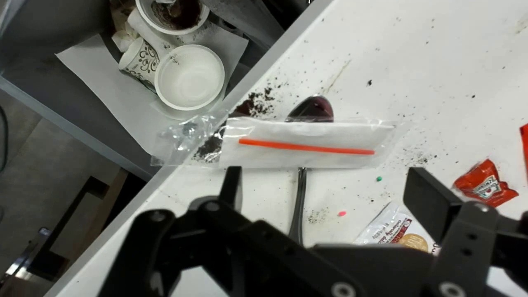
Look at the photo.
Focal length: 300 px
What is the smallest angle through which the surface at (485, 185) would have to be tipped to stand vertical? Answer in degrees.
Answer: 80 deg
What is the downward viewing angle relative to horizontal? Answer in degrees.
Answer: 61 deg
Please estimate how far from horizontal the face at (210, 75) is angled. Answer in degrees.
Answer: 42 deg
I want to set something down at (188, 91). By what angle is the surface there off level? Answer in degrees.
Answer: 46 deg
